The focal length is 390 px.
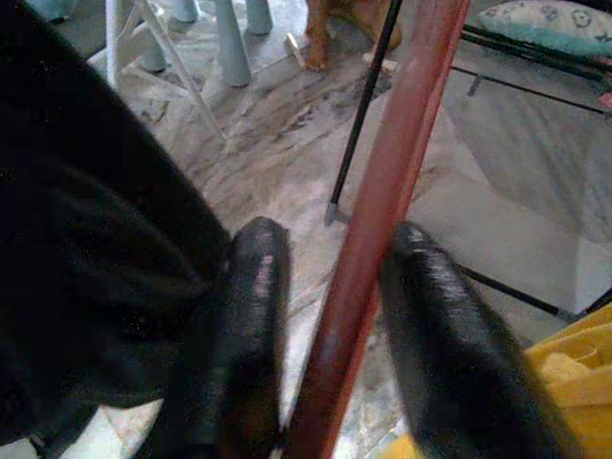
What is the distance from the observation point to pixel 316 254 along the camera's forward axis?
2.843ft

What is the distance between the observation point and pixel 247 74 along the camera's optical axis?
3.608ft

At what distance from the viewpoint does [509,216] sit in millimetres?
908

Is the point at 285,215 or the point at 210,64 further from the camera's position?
the point at 210,64

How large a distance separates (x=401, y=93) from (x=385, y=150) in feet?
0.06

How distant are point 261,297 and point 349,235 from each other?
0.03 meters

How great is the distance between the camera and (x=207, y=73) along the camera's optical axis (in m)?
1.14

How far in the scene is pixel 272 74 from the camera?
44.97 inches

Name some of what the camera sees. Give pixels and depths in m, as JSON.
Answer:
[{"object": "bar", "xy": [382, 219], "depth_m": 0.089}]

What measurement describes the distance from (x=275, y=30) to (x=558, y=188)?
0.94 metres

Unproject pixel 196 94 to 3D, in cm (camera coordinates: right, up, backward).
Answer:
(-24.7, 29.9, -86.2)

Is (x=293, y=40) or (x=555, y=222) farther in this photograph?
(x=293, y=40)

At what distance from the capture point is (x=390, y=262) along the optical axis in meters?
0.08

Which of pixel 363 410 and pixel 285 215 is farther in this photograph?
pixel 285 215

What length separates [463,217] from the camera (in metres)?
0.91

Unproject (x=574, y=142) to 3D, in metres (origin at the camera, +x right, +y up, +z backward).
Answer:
(0.702, 0.224, -1.004)

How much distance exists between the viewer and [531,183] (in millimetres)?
950

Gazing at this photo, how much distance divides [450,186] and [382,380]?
49.1cm
